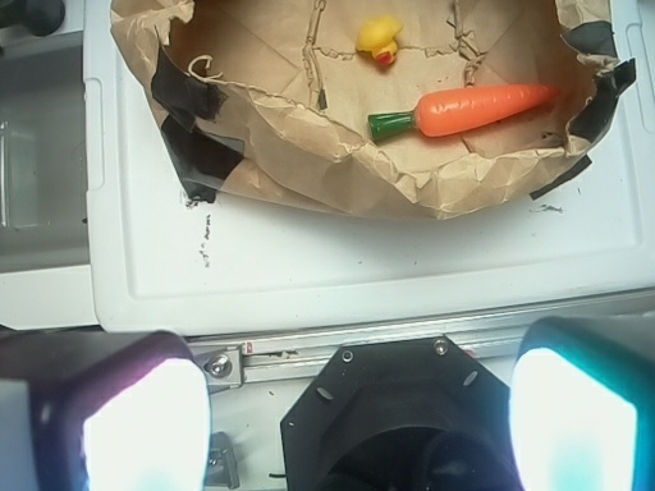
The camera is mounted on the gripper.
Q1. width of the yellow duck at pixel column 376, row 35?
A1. 1.0 inches

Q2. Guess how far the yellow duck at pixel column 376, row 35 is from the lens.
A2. 11.6 inches

